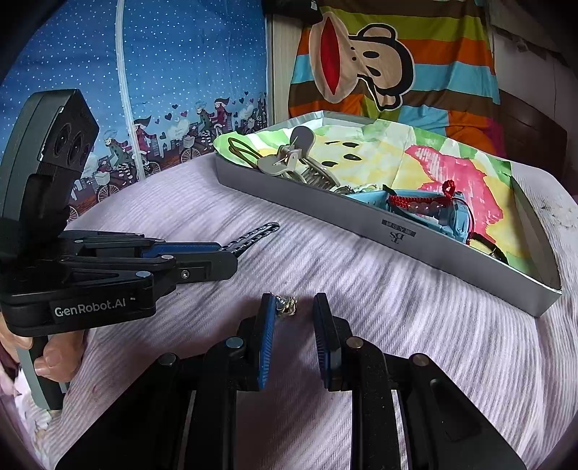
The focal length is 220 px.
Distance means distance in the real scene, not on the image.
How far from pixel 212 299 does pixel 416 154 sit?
0.31 meters

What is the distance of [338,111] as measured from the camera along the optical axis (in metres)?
1.02

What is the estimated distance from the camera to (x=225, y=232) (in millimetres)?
159

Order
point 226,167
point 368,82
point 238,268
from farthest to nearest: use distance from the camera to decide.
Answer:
point 368,82 > point 226,167 > point 238,268

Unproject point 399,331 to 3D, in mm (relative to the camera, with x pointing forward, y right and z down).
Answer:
(99, 56, 46)

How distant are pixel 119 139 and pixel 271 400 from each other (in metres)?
0.82

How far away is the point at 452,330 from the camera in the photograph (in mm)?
92

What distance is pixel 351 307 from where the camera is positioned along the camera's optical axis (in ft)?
0.37

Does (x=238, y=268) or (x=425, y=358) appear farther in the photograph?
(x=238, y=268)

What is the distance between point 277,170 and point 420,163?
0.711ft

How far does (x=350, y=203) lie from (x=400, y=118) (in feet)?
3.73

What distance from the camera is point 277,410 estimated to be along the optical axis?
7.7cm

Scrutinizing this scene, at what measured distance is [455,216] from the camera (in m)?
0.11

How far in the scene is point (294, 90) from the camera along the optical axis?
1.13 metres

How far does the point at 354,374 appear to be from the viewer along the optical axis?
6.4 centimetres

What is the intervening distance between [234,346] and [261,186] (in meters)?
0.14

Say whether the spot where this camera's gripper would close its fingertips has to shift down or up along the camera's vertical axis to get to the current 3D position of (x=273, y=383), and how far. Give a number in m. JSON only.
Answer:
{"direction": "down", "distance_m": 0.027}

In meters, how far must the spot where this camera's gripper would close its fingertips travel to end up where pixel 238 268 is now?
0.04

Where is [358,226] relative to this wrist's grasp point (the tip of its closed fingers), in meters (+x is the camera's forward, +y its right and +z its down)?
(0.019, 0.046, -0.049)

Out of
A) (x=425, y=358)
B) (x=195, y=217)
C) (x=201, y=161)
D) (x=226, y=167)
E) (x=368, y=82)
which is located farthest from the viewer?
(x=368, y=82)

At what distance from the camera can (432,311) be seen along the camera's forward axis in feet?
0.34

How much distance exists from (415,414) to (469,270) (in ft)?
0.36

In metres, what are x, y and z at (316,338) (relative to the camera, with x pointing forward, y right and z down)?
(0.094, 0.012, 0.043)

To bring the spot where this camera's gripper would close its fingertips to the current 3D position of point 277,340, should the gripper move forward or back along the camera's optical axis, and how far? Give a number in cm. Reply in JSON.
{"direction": "back", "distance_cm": 2.7}

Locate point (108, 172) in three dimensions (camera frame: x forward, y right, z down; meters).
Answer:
(0.530, -0.612, -0.238)

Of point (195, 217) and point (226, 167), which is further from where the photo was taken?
point (226, 167)

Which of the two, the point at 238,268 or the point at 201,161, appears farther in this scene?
the point at 201,161
